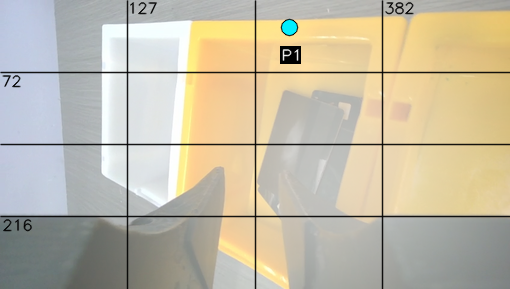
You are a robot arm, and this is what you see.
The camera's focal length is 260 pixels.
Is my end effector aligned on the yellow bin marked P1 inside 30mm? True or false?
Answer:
false
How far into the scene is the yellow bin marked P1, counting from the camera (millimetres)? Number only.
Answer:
132
